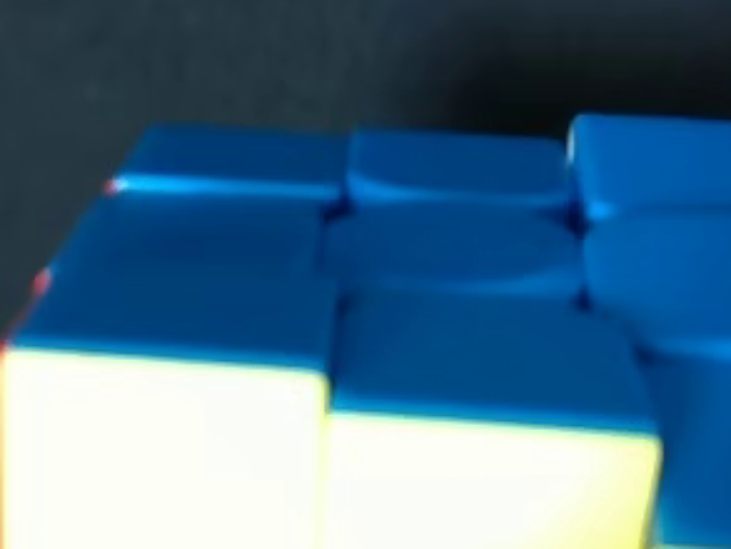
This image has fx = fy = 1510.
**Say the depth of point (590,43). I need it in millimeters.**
223 millimeters

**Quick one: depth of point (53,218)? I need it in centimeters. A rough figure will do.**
22 centimeters

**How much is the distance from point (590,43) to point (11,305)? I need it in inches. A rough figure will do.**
4 inches

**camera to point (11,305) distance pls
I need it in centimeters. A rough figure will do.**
23 centimeters

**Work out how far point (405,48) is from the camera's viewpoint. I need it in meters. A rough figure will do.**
0.22 meters

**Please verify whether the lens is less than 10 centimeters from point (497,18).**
no

